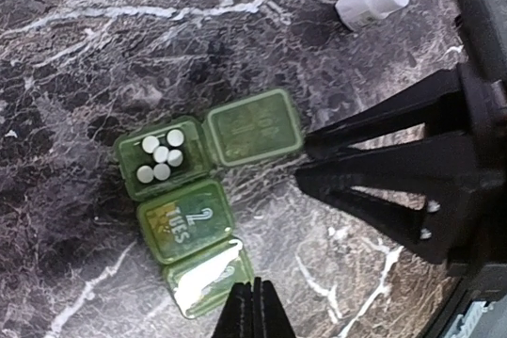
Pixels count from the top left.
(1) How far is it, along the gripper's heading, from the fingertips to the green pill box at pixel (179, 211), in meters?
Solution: Around 0.042 m to go.
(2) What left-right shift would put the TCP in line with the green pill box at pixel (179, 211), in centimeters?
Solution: It comes to 3.1 cm to the left.
